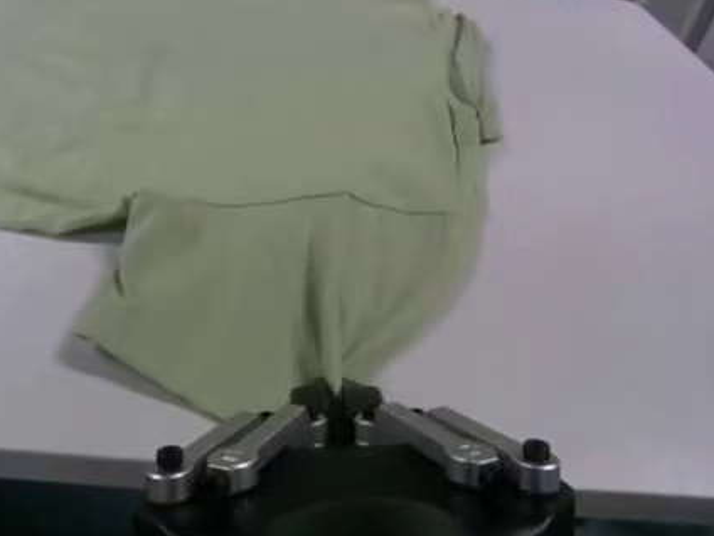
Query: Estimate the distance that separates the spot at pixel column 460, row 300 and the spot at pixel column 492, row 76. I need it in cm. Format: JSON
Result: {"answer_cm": 25.1}
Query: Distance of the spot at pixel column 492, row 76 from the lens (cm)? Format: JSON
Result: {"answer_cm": 45.7}
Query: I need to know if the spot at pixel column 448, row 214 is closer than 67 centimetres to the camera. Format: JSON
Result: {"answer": true}
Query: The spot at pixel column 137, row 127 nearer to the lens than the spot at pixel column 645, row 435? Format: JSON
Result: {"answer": false}
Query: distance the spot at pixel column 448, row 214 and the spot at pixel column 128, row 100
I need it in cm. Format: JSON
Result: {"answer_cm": 23.7}
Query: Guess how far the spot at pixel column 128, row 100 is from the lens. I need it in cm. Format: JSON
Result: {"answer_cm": 38.3}
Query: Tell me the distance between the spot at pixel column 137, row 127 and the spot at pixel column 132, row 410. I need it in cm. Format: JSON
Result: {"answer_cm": 21.4}
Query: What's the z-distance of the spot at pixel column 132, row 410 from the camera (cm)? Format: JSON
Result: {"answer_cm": 21.9}
